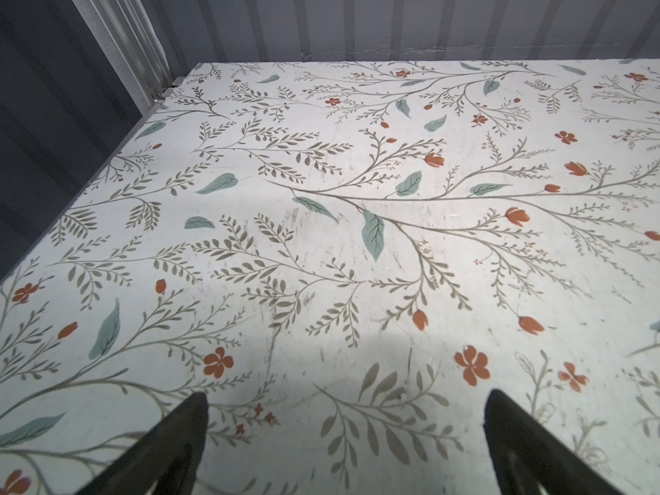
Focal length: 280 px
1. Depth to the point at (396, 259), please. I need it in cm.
Roughly 17 cm.
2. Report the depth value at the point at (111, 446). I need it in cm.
Roughly 13 cm.
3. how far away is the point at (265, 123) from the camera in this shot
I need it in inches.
The depth is 11 in.
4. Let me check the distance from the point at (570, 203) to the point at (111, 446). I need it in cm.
Roughly 30 cm.
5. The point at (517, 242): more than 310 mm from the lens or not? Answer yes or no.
No.
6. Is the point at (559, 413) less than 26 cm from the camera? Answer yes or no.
Yes.
